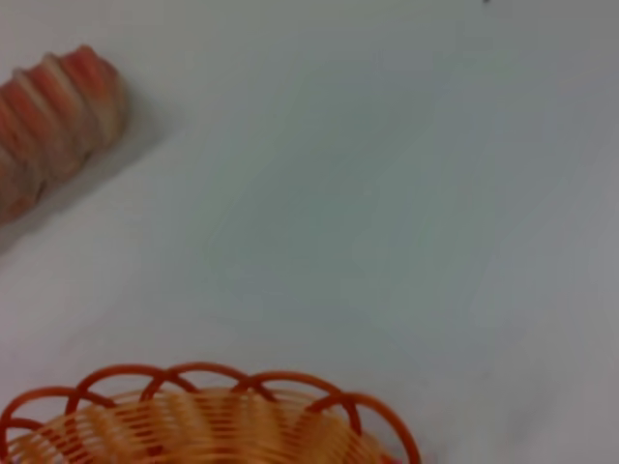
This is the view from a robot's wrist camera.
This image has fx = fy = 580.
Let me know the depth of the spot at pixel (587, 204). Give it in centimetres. 27.1 centimetres
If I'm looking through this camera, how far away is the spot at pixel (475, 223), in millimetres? 273 millimetres
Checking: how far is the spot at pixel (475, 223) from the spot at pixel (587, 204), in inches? 2.0 inches
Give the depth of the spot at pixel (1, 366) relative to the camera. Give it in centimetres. 26.2 centimetres
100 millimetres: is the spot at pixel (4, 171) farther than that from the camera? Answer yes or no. yes
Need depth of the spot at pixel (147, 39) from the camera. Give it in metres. 0.358 metres
